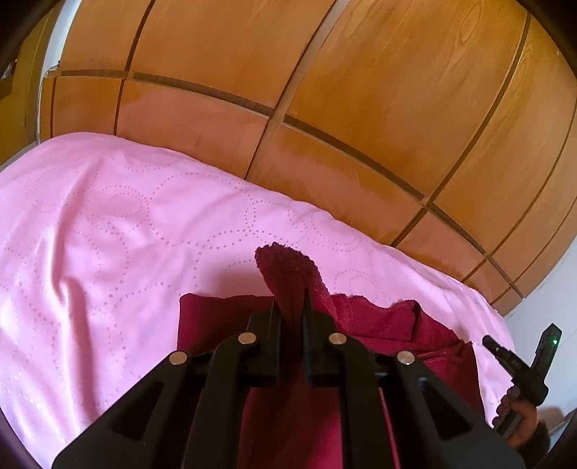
**Depth reading at the dark red garment @ (379,325), in mm? No need to be exact. Number only.**
258

**How far is the dark red garment @ (379,325) from the wooden wardrobe @ (361,90), in mm? No need to be exact. Number only.**
371

**Say the depth of the wooden wardrobe @ (361,90). I need it in mm. No need to be exact. Number only.**
302

**Give me the depth of the spot at pixel (349,289). I need it in mm. No need to be exact. Number only.**
303

**Using depth, how far is the spot at pixel (104,210) from the pink bedspread @ (108,235), in mm? No need to be exact. Number only.**
45

**how far away is the spot at pixel (363,118) from the spot at pixel (452,113)
I need it in mm. No need to be exact. Number only.**
199

**Depth of the pink bedspread @ (108,235) from the viewer, in mm? No need to be exact. Number only.**
195

**Find the depth of the spot at pixel (363,118). I need it in mm. No need to be exact. Number only.**
332

